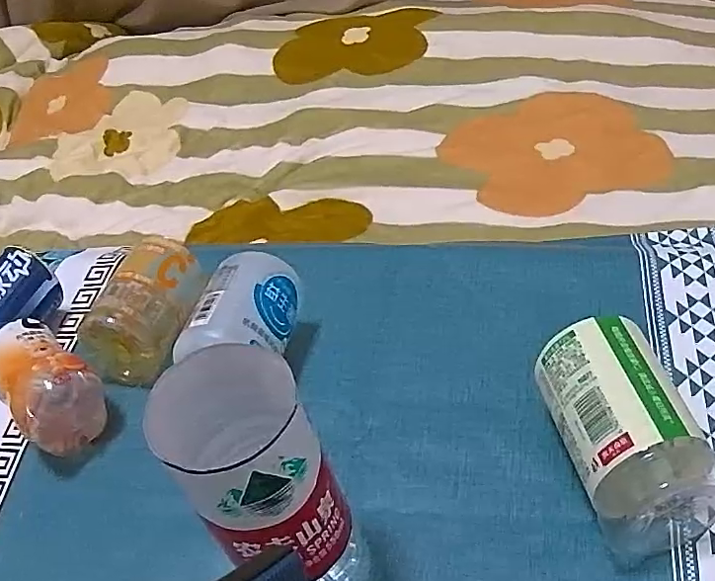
So which is further, the green-labelled cup at (626, 433) or the orange cup at (43, 388)?
[A] the green-labelled cup
[B] the orange cup
Answer: B
what is distance of the teal cloth at (484, 384) to the camera
[A] 7.7 inches
[B] 11.1 inches
[C] 15.8 inches
[D] 22.7 inches
Answer: C
Is the red-labelled cup at (264, 476) farther from the camera than the yellow cup at (139, 315), or is it the other way around?
[A] the yellow cup
[B] the red-labelled cup
Answer: A
In the actual world, point (110, 194) is how far from the yellow cup at (139, 315)?
[A] 25.1 inches
[B] 44.2 inches
Answer: A
